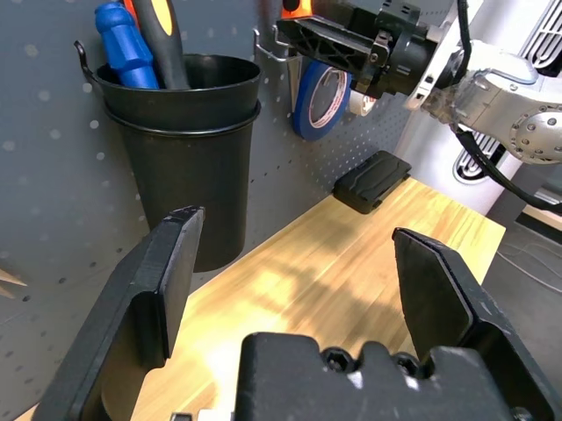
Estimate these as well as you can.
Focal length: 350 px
<question>What's the camera's distance to the point at (73, 110)?
A) 21 centimetres
B) 7 centimetres
C) 12 centimetres
D) 4 centimetres</question>
<answer>A</answer>
<question>Tell me the distance between the point at (471, 71) and the point at (103, 83).
A) 43 centimetres
B) 29 centimetres</question>
<answer>B</answer>
<question>Judging from the image, how far is the point at (262, 322) from the point at (450, 317)?
A) 21 centimetres
B) 38 centimetres</question>
<answer>B</answer>
<question>How far into the scene is the point at (421, 60), counting from the camera?
A) 28 centimetres
B) 97 centimetres
C) 15 centimetres
D) 52 centimetres</question>
<answer>A</answer>
<question>Tell me if the point at (231, 167) is farther away than the point at (450, 317).
A) No
B) Yes</question>
<answer>B</answer>
<question>So which is further, the point at (103, 83) or the point at (262, 322)?
A) the point at (103, 83)
B) the point at (262, 322)</question>
<answer>B</answer>
